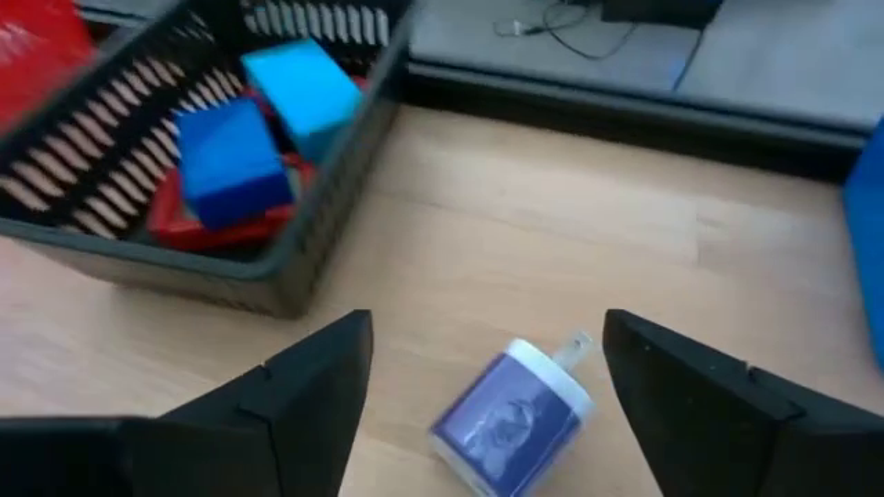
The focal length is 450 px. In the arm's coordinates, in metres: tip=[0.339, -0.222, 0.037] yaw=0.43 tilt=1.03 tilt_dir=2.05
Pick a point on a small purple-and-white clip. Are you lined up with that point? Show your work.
Small purple-and-white clip: at (514, 414)
Where the gripper would land, going straight down: (487, 357)
Offset right in the image ≈ 0.007 m
Offset up in the image ≈ -0.016 m
Image right, in the arm's axes = (cos(yaw), sin(yaw)) = (cos(0.43), sin(0.43)) = (0.909, 0.417)
Image up, in the arm's axes = (-sin(yaw), cos(yaw)) = (-0.417, 0.909)
Move = offset right · image right + offset up · image up = 0.007 · (0.909, 0.417) + (-0.016) · (-0.417, 0.909) = (0.013, -0.012) m
New position = tip + move = (0.339, -0.222) + (0.013, -0.012) = (0.352, -0.234) m
Distance to move = √(0.013² + (-0.012)²) = 0.018 m
Lined up (within 0.02 m)? 0.018 < 0.02, so yes
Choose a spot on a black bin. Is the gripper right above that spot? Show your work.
Black bin: at (293, 265)
Where the gripper would land, going straight down: (487, 357)
Offset right in the image ≈ -0.051 m
Offset up in the image ≈ 0.019 m
Image right, in the arm's axes = (cos(yaw), sin(yaw)) = (cos(0.43), sin(0.43)) = (0.909, 0.417)
Image up, in the arm's axes = (-sin(yaw), cos(yaw)) = (-0.417, 0.909)
Move = offset right · image right + offset up · image up = -0.051 · (0.909, 0.417) + 0.019 · (-0.417, 0.909) = (-0.054, -0.004) m
New position = tip + move = (0.339, -0.222) + (-0.054, -0.004) = (0.285, -0.226) m
Distance to move = √((-0.054)² + (-0.004)²) = 0.054 m
Lined up (within 0.02 m)? 0.054 ≥ 0.02, so no
